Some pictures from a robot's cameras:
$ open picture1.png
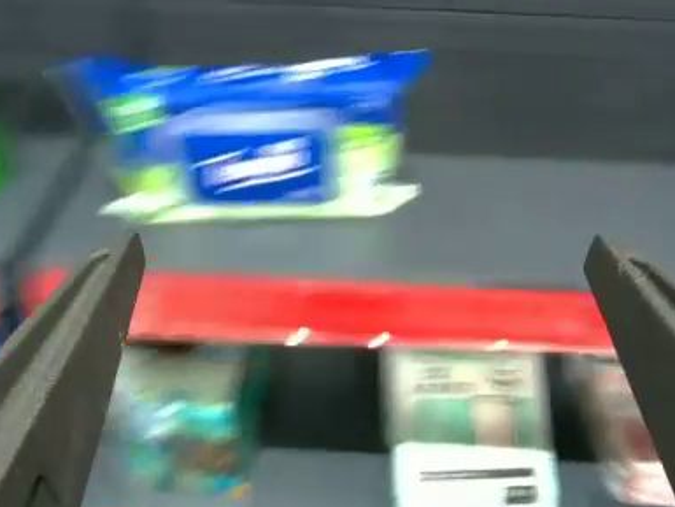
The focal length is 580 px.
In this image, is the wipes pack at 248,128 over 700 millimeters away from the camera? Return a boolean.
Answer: false
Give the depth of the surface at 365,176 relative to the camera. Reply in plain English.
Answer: The surface at 365,176 sits 367 millimeters from the camera.
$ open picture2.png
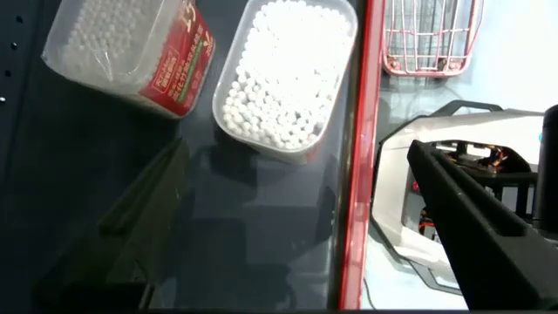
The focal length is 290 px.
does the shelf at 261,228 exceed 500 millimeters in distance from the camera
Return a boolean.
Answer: false
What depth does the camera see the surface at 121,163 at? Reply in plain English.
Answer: The distance between the camera and the surface at 121,163 comes out to 239 millimeters.
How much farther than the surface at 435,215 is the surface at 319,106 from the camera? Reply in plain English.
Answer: Depth-wise, the surface at 319,106 exceeds the surface at 435,215 by 40 millimeters.
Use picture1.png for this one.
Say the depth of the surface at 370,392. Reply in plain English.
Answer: The scene depth at the surface at 370,392 is 744 millimeters.
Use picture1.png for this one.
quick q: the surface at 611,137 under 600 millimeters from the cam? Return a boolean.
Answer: true
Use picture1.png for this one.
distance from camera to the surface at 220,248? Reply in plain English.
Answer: The camera sees the surface at 220,248 at a depth of 369 millimeters.
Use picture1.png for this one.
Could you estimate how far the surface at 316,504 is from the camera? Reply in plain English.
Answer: In camera coordinates, the surface at 316,504 has a depth of 633 millimeters.
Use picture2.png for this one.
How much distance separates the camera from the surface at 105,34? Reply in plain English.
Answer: The z-distance from the camera to the surface at 105,34 is 155 millimeters.
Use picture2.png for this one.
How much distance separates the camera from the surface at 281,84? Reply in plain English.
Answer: Along the camera's viewing axis, the surface at 281,84 is 143 millimeters out.
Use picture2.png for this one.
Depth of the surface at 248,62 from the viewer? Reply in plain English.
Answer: The image puts the surface at 248,62 at a depth of 143 millimeters.
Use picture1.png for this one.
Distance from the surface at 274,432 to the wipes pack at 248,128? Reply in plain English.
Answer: Taking depth into account, the wipes pack at 248,128 and the surface at 274,432 are 463 millimeters apart.
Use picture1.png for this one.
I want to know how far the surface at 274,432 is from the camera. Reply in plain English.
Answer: The camera sees the surface at 274,432 at a depth of 695 millimeters.
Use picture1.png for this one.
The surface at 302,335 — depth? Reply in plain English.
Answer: From the look of it, the surface at 302,335 is 363 millimeters from the camera.
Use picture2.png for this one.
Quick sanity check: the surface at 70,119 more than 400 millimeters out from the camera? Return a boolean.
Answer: false
